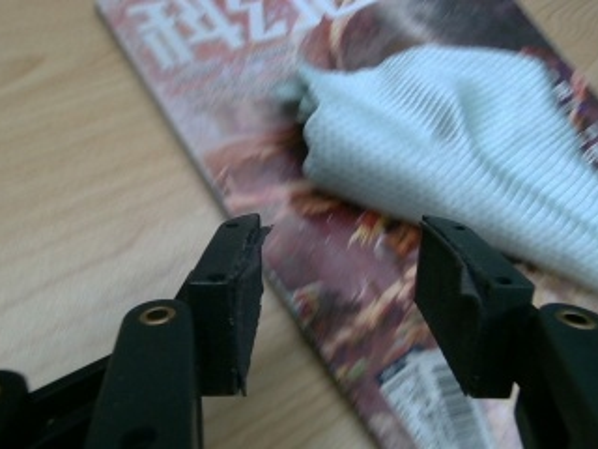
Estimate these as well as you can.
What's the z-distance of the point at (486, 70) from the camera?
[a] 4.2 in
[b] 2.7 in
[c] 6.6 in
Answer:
[c]
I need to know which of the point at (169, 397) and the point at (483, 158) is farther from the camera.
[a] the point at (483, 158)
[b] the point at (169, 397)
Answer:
[a]
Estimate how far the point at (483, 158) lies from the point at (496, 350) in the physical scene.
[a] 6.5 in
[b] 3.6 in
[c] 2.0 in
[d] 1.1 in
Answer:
[b]
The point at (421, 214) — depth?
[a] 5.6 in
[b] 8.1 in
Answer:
[a]
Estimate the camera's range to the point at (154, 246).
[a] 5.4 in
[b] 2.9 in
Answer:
[a]
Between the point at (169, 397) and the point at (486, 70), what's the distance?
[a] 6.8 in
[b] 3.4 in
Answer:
[a]
